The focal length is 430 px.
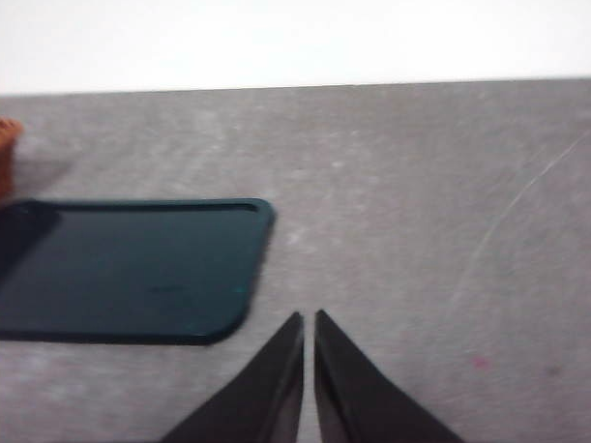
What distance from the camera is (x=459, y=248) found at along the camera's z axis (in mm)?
327

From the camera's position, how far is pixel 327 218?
0.375 meters

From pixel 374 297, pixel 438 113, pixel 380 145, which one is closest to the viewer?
pixel 374 297

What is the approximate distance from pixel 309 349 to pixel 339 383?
183 millimetres

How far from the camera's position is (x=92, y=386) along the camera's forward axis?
0.830 ft

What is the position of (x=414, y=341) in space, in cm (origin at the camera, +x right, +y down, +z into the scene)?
(7.1, 7.2, 25.8)

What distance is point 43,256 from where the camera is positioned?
35.7 cm

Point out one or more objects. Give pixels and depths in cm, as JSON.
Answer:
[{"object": "dark plate", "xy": [125, 271], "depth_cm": 33.2}]

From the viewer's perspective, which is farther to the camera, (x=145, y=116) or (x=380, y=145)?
(x=145, y=116)

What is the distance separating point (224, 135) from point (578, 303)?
414 millimetres

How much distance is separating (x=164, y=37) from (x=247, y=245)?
0.470m

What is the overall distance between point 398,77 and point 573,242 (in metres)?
0.407

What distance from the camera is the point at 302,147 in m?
0.501

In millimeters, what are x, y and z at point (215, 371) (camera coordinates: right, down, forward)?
(-46, 87, 253)

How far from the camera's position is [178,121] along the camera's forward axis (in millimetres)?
602

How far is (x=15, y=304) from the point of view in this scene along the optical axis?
312mm

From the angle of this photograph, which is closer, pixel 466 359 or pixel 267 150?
pixel 466 359

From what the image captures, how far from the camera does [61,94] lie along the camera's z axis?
2.470ft
